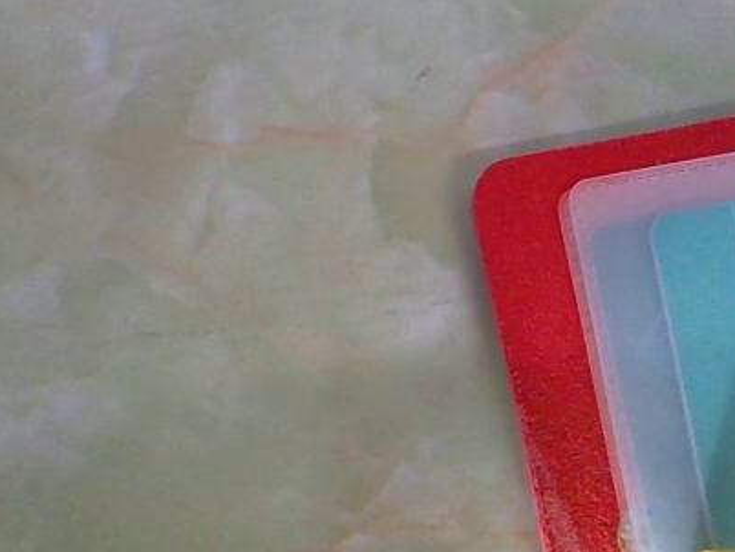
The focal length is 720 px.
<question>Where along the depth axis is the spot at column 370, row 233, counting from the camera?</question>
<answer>Approx. 10.4 centimetres</answer>
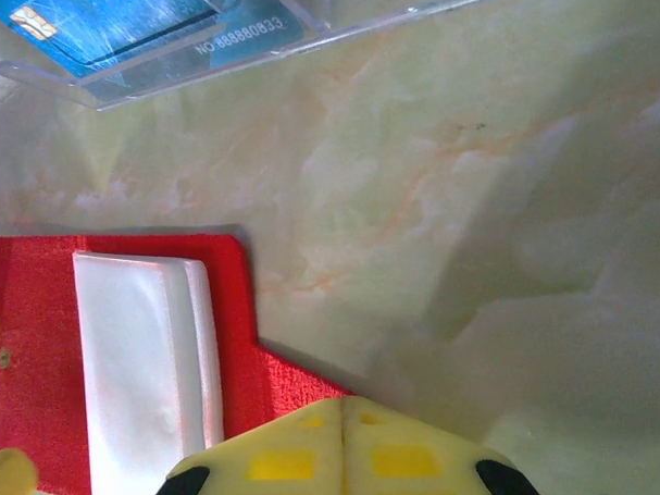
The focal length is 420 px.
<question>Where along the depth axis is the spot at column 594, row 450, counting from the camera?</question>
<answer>Approx. 7.1 centimetres</answer>
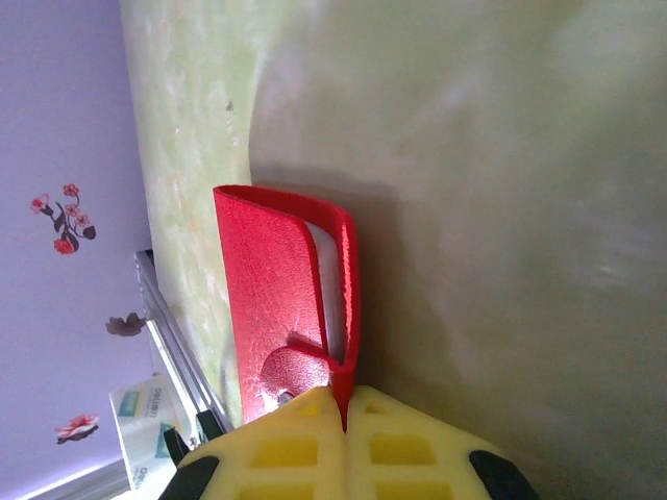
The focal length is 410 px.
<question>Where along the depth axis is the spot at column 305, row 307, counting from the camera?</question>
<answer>Approx. 9.8 centimetres</answer>
